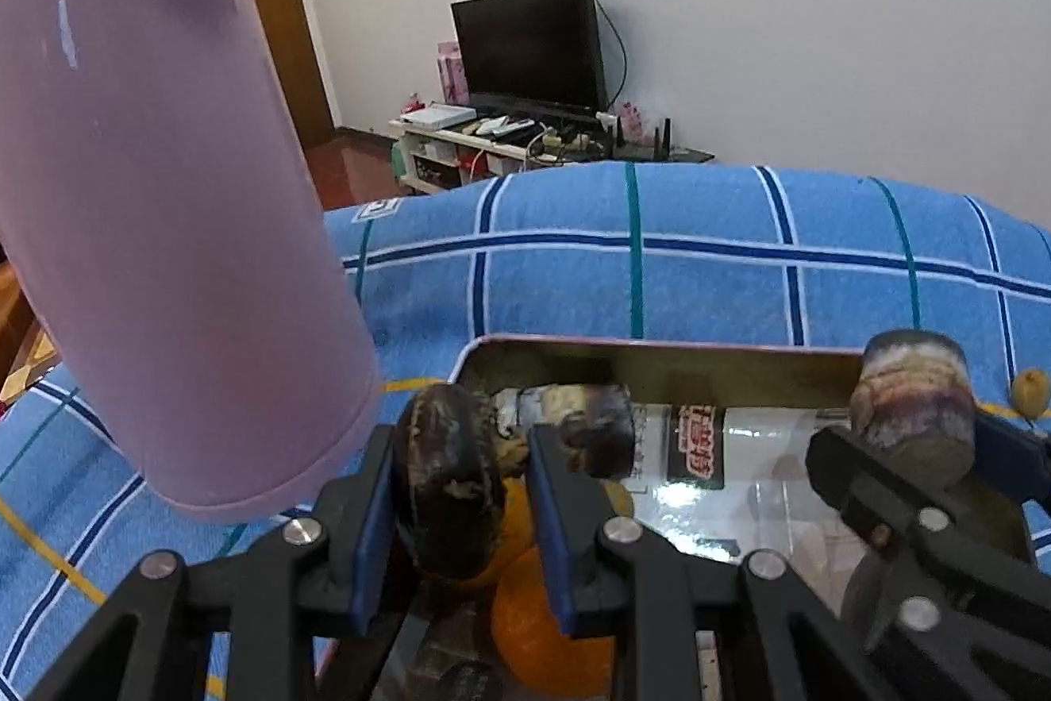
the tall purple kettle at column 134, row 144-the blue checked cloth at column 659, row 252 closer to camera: tall purple kettle
